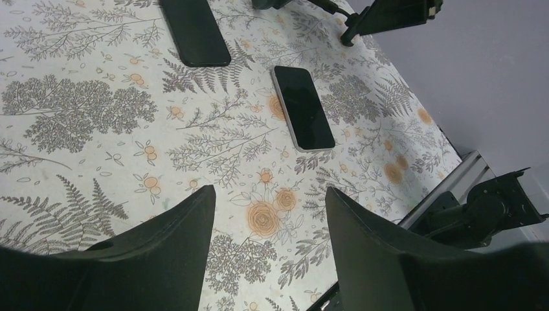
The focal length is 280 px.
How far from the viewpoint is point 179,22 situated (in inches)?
15.12

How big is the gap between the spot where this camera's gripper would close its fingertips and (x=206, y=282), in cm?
16.8

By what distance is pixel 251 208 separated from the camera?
0.32 meters

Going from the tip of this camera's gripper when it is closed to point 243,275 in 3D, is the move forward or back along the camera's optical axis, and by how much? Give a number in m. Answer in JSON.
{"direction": "forward", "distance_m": 0.137}

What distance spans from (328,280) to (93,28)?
409 millimetres

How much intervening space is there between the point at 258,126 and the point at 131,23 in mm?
211

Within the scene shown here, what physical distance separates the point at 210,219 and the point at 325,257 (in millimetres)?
241

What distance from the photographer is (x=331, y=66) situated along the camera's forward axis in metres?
0.52

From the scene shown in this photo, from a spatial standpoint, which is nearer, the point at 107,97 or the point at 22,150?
the point at 22,150

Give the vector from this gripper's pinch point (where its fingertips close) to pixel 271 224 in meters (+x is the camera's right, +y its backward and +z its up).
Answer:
(-0.003, -0.175, -0.058)

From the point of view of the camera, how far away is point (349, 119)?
0.48m

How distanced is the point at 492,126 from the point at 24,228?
31.32 inches

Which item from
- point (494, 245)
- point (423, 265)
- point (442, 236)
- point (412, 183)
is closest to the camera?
point (423, 265)

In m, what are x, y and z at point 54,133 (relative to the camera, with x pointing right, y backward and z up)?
(-0.210, -0.261, 0.024)

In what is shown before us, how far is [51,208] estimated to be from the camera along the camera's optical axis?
0.24 meters

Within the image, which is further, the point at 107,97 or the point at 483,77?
the point at 483,77

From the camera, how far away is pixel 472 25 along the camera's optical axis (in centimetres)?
57.5

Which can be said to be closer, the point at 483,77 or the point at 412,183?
the point at 412,183

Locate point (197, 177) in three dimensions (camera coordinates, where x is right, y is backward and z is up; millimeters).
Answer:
(-87, -308, -21)

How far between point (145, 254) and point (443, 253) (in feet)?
0.24

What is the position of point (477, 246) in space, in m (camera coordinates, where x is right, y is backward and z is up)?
(0.274, -0.374, -0.120)

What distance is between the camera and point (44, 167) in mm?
246

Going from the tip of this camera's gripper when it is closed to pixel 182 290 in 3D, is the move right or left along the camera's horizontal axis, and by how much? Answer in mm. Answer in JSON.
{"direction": "left", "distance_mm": 31}

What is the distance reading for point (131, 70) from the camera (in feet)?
1.07

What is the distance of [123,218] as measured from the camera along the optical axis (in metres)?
0.26

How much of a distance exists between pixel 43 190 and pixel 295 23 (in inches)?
18.52

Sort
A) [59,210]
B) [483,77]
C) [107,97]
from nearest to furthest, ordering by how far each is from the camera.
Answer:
[59,210] → [107,97] → [483,77]
